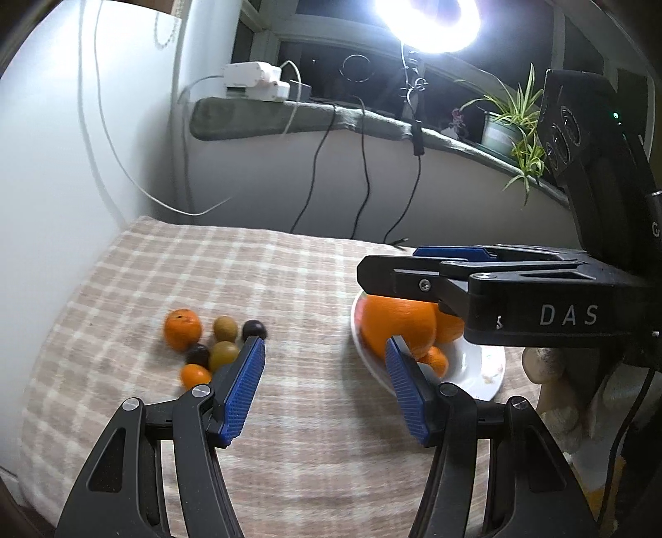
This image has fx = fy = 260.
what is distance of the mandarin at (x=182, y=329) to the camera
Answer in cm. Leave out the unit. 19.2
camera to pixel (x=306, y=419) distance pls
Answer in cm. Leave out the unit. 17.7
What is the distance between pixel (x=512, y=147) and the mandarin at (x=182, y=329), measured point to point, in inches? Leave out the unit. 27.8
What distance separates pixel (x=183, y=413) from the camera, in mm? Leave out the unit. 63
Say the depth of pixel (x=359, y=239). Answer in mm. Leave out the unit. 556
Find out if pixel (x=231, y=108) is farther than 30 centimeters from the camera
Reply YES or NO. YES
